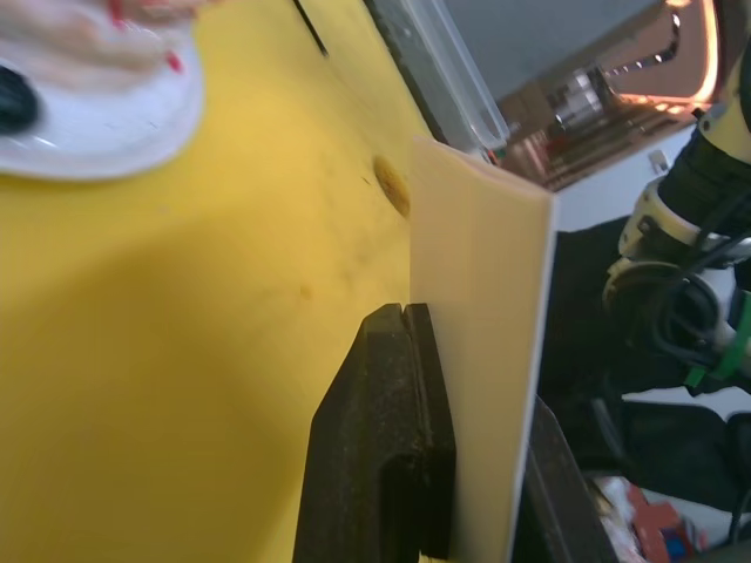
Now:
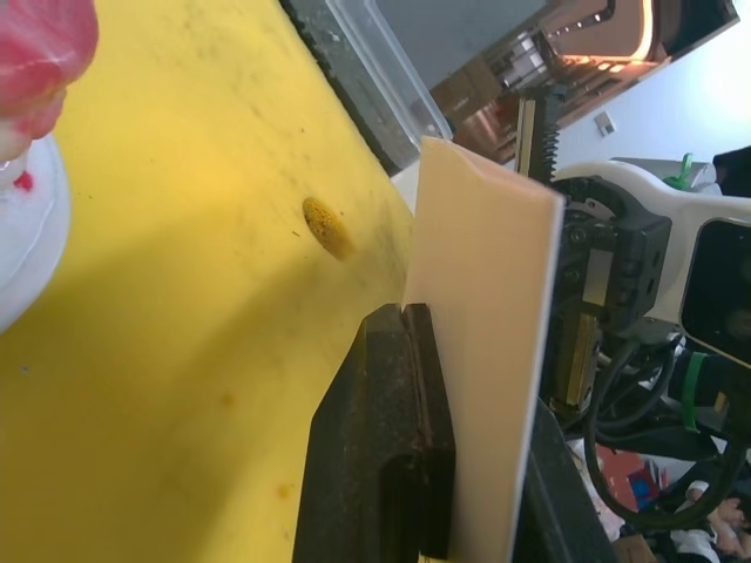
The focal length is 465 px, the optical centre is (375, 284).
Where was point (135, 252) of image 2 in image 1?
[241, 151]
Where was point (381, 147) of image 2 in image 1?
[442, 134]
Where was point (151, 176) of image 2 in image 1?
[256, 99]
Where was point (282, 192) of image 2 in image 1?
[356, 145]
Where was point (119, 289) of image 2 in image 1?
[228, 174]
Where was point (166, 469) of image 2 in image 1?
[255, 323]
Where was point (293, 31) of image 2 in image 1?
[371, 20]
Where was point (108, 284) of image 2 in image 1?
[220, 168]
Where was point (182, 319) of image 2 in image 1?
[273, 214]
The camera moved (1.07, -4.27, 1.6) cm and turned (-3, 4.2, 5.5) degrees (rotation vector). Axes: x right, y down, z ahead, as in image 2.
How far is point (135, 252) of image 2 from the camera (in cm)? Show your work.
In image 1: (241, 151)
Lens distortion: small
Corrected for the turn = (241, 151) rotated by (3, -4.2, -5.5) degrees = (187, 136)
Disparity in y = 136 − 252 = -116 px
Pixels from centre = 136 − 284 = -148 px
Depth = (focal length × move down − pixels from centre × move ahead) ÷ disparity = (465 × (-4.27) − (-148) × 1.6) ÷ (-116) = (-1985.55 − (-236.8)) ÷ (-116) = -1748.75 ÷ (-116) = 15.1 cm
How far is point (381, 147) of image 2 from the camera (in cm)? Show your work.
In image 1: (442, 134)
Lens distortion: small
Corrected for the turn = (442, 134) rotated by (3, -4.2, -5.5) degrees = (392, 104)
Disparity in y = 104 − 147 = -43 px
Pixels from centre = 104 − 284 = -180 px
Depth = (focal length × move down − pixels from centre × move ahead) ÷ disparity = (465 × (-4.27) − (-180) × 1.6) ÷ (-43) = (-1985.55 − (-288)) ÷ (-43) = -1697.55 ÷ (-43) = 39.5 cm
